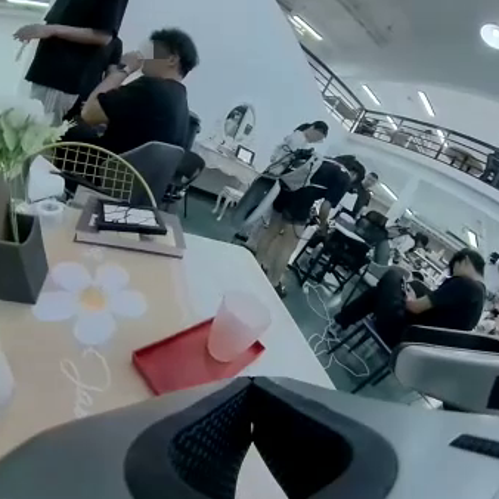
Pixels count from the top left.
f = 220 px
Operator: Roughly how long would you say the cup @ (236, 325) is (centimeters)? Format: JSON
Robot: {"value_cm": 11.2}
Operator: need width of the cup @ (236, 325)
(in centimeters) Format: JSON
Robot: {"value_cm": 6.8}
